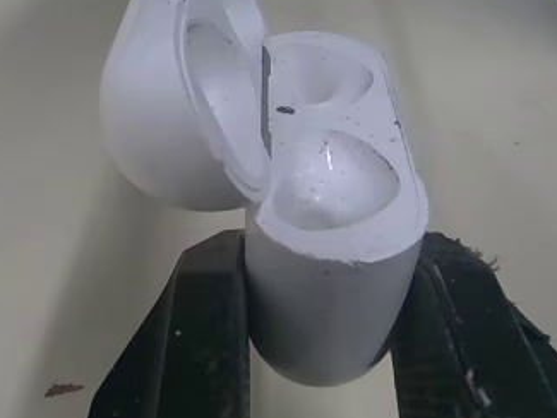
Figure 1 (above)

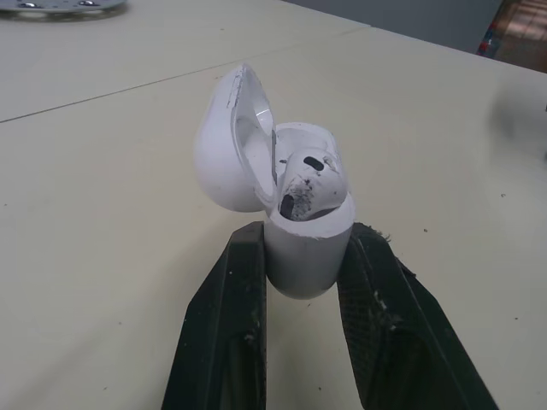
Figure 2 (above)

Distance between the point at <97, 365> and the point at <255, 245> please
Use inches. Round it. 3
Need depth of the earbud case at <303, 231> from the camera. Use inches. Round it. 3
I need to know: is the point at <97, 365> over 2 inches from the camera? yes
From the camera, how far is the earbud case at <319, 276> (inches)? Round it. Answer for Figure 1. 3
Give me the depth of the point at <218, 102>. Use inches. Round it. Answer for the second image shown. 3
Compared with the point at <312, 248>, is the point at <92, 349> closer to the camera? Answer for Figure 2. no
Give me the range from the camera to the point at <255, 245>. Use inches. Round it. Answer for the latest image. 3
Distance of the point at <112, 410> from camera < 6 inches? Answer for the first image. yes
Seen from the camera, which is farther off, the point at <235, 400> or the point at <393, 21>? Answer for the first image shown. point at <393, 21>
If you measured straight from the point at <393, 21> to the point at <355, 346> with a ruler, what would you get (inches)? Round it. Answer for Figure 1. 9
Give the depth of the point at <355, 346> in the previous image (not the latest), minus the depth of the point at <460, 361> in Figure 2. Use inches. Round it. 1
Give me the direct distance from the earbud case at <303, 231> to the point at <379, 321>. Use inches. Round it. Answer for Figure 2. 1
